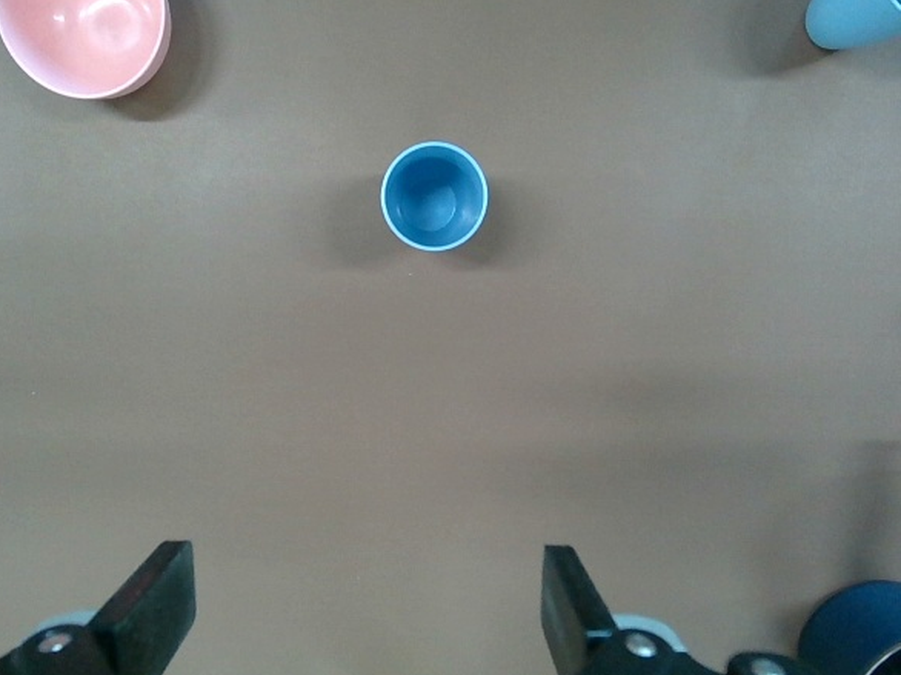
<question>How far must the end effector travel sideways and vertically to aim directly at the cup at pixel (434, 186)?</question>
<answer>Shift 3 centimetres to the right and 16 centimetres up.</answer>
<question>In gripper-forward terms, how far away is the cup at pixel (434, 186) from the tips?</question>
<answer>Estimated 39 centimetres.</answer>
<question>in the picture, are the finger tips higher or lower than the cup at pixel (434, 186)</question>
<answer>In the picture, the finger tips appear lower than the cup at pixel (434, 186).</answer>
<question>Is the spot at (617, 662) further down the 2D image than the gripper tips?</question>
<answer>Yes.</answer>
